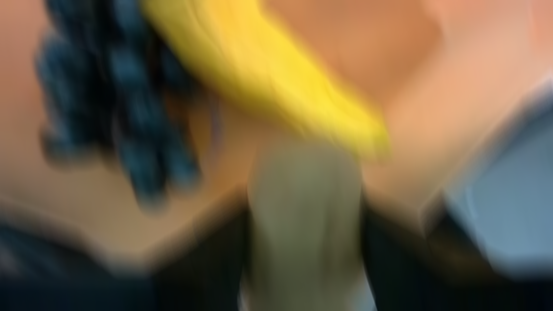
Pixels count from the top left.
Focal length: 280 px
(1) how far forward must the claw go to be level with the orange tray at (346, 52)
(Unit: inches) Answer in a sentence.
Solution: The gripper's remaining advance to be level with the orange tray at (346, 52) is 3.1 inches.
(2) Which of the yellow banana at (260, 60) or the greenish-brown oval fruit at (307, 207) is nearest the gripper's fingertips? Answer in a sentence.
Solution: Looking at the yellow banana at (260, 60) and the greenish-brown oval fruit at (307, 207), the one closer to the robot's fingers is the greenish-brown oval fruit.
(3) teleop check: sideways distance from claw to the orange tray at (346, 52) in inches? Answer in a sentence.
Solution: Lining my fingers up with the orange tray at (346, 52) takes a sideways move of 1.2 inches right.
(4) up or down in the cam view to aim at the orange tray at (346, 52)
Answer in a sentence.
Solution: In my own camera frame, to point at the orange tray at (346, 52) I have to go up.
